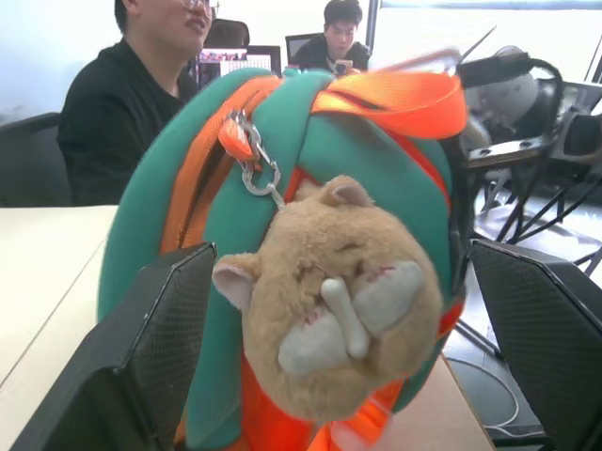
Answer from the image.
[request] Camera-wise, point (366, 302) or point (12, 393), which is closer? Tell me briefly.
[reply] Of point (12, 393) and point (366, 302), the one nearer the lens is point (366, 302).
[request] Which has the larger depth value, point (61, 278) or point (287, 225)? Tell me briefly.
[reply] For point (61, 278) versus point (287, 225), the deeper object is point (61, 278).
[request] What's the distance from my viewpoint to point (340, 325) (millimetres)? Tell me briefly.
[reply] Point (340, 325) has a depth from the camera of 108 mm.
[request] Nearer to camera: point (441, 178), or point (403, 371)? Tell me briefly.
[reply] Looking at point (441, 178) and point (403, 371), what sits nearer the lens is point (403, 371).
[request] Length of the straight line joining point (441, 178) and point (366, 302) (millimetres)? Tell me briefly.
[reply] Between point (441, 178) and point (366, 302), the distance is 91 mm.
